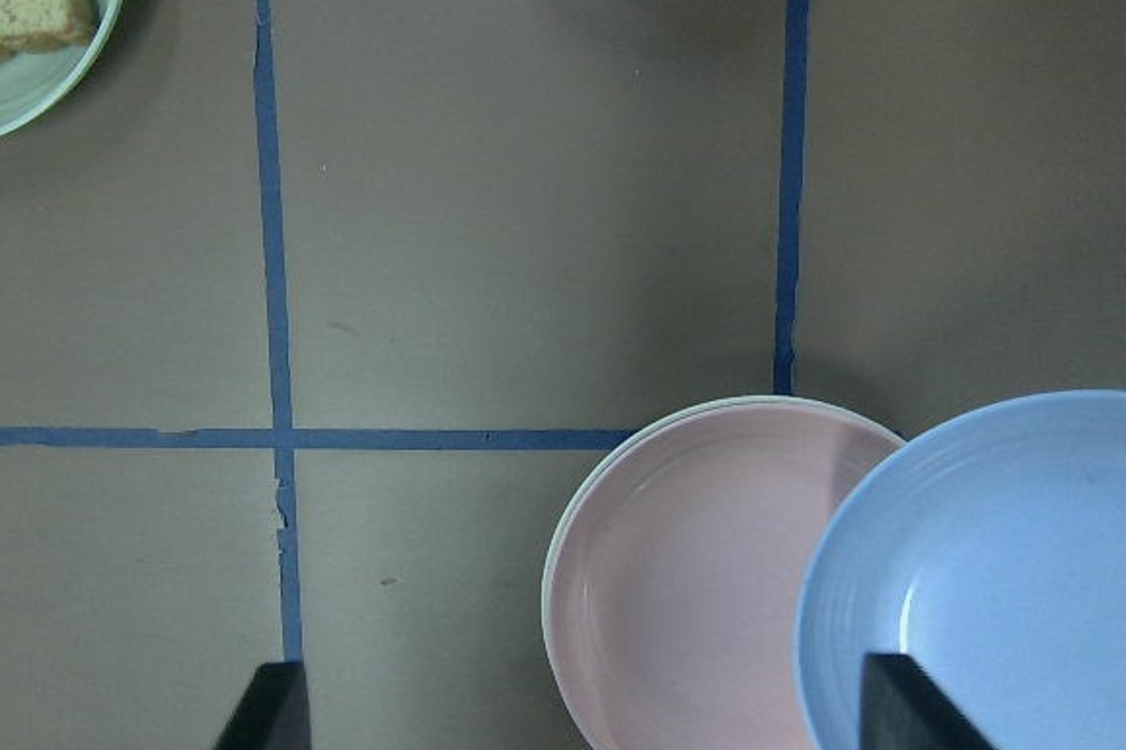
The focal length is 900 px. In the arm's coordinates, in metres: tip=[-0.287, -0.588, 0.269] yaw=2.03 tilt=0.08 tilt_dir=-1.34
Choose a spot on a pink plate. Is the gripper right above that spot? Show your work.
Pink plate: at (686, 540)
Going straight down, the gripper lands at: (582, 416)
Gap right in the image: about 0.049 m
Gap up in the image: about -0.060 m
Image right, in the arm's axes = (cos(yaw), sin(yaw)) = (cos(2.03), sin(2.03)) = (-0.443, 0.896)
Image up, in the arm's axes = (-sin(yaw), cos(yaw)) = (-0.896, -0.443)
Move = gap right * image right + gap up * image up = 0.049 * (-0.443, 0.896) + (-0.060) * (-0.896, -0.443) = (0.032, 0.070) m
Target = tip + move = (-0.287, -0.588) + (0.032, 0.070) = (-0.255, -0.518) m
Distance to move = sqrt(0.032^2 + 0.070^2) = 0.077 m
Lined up (within 0.02 m)? 0.077 >= 0.02, so no
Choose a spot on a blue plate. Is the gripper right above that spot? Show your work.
Blue plate: at (973, 560)
Going straight down, the gripper lands at: (582, 416)
Gap right in the image: about 0.156 m
Gap up in the image: about -0.049 m
Image right, in the arm's axes = (cos(yaw), sin(yaw)) = (cos(2.03), sin(2.03)) = (-0.443, 0.896)
Image up, in the arm's axes = (-sin(yaw), cos(yaw)) = (-0.896, -0.443)
Move = gap right * image right + gap up * image up = 0.156 * (-0.443, 0.896) + (-0.049) * (-0.896, -0.443) = (-0.025, 0.161) m
Target = tip + move = (-0.287, -0.588) + (-0.025, 0.161) = (-0.312, -0.427) m
Distance to move = sqrt((-0.025)^2 + 0.161^2) = 0.163 m
Lined up (within 0.02 m)? 0.163 >= 0.02, so no
